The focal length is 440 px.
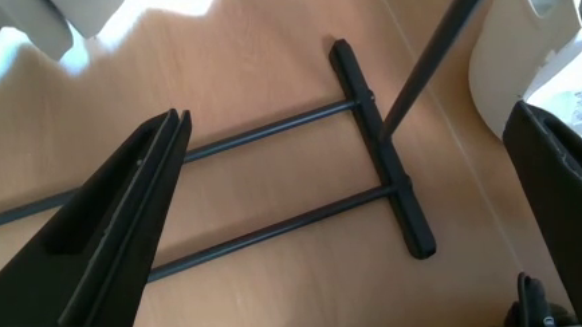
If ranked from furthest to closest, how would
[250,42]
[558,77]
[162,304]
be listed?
[250,42]
[162,304]
[558,77]

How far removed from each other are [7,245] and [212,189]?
33.4 cm

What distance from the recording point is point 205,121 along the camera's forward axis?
0.789 metres

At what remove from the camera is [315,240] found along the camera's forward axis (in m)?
0.730

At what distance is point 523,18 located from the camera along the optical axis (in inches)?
21.05

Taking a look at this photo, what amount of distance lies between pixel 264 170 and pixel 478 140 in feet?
1.259

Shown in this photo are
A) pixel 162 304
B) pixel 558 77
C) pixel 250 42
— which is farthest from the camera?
pixel 250 42

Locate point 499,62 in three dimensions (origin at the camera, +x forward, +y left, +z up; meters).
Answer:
(0.634, -0.309, 0.151)

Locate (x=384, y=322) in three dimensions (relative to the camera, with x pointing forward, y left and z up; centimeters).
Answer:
(69.7, -14.5, -24.7)

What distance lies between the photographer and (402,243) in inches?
28.69

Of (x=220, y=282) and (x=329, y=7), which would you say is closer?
(x=220, y=282)

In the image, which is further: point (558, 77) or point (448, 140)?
point (448, 140)

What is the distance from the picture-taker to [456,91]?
31.66 inches

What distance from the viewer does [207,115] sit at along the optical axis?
79.1cm

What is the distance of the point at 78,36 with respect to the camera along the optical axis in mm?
829

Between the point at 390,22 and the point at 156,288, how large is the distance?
637mm

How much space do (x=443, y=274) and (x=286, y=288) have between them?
0.834 feet

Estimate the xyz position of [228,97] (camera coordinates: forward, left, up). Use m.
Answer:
(0.801, 0.112, 0.122)

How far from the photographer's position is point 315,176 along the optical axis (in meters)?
0.760

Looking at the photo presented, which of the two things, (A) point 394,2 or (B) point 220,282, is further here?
(A) point 394,2

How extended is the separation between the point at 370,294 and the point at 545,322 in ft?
0.904

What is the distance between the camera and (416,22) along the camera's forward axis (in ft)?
2.775

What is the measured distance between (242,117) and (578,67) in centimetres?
52.0
